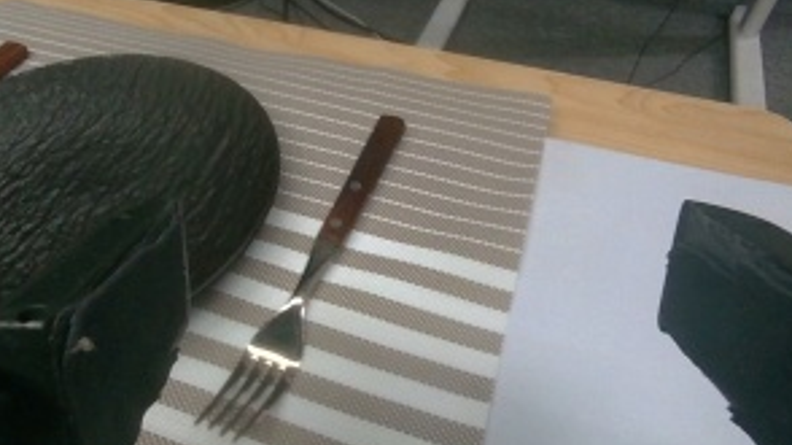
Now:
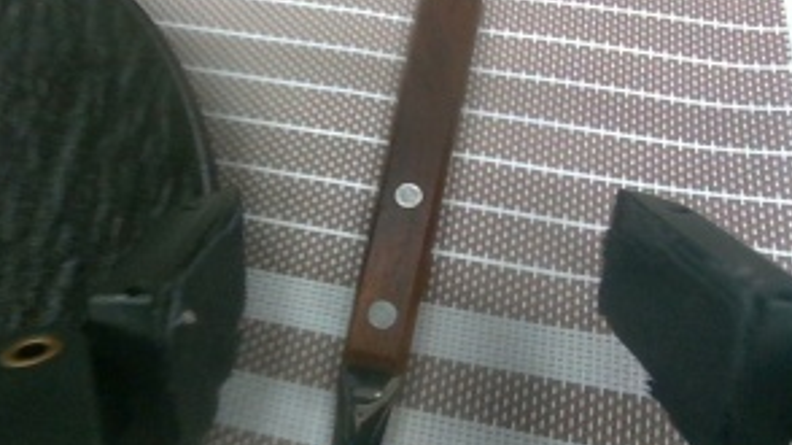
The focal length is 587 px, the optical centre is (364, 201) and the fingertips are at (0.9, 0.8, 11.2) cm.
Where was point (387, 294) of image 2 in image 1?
[339, 216]
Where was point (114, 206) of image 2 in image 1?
[235, 170]
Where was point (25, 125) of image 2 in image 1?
[201, 142]
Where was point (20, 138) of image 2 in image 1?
[197, 147]
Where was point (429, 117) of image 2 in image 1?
[371, 162]
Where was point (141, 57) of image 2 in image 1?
[255, 123]
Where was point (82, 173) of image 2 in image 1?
[222, 161]
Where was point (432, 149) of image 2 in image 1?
[369, 173]
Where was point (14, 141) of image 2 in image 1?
[195, 147]
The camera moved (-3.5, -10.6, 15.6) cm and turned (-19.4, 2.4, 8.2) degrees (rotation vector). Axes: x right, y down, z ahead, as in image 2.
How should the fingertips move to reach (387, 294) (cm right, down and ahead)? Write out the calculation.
Match in image 1: (339, 216)
Lens distortion: small
With the camera's turn undone = (339, 216) rotated by (19.4, -2.4, -8.2) degrees = (300, 17)
Disparity in y = 17 - 294 = -277 px
Pixels from centre = 17 - 201 = -184 px
Depth = (focal length × move down - pixels from centre × move ahead) / disparity = (587 × (-10.6) - (-184) × 15.6) / (-277) = (-6222.2 - (-2870.4)) / (-277) = -3351.8 / (-277) = 12.1 cm
Right of the camera = (x - centre x) × depth / focal length = (387 - 364) × 12.1 / 587 = 0.5 cm
Down from the camera = (y - centre y) × depth / focal length = (294 - 201) × 12.1 / 587 = 1.9 cm
From the fingertips = (right, down, depth) - fingertips = (0.5, 1.9, 12.1) - (0.9, 0.8, 11.2) = (-0.4, 1.1, 0.9) cm
Is that point where the fingertips would close? maybe
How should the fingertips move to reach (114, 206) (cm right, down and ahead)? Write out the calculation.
Match in image 1: (235, 170)
Lens distortion: small
With the camera's turn undone = (235, 170) rotated by (19.4, -2.4, -8.2) degrees = (180, -19)
Disparity in y = -19 - 206 = -225 px
Pixels from centre = -19 - 201 = -220 px
Depth = (focal length × move down - pixels from centre × move ahead) / disparity = (587 × (-10.6) - (-220) × 15.6) / (-225) = (-6222.2 - (-3432)) / (-225) = -2790.2 / (-225) = 12.4 cm
Right of the camera = (x - centre x) × depth / focal length = (114 - 364) × 12.4 / 587 = -5.3 cm
Down from the camera = (y - centre y) × depth / focal length = (206 - 201) × 12.4 / 587 = 0.1 cm
From the fingertips = (right, down, depth) - fingertips = (-5.3, 0.1, 12.4) - (0.9, 0.8, 11.2) = (-6.2, -0.7, 1.2) cm
Is that point where the fingertips would close? no
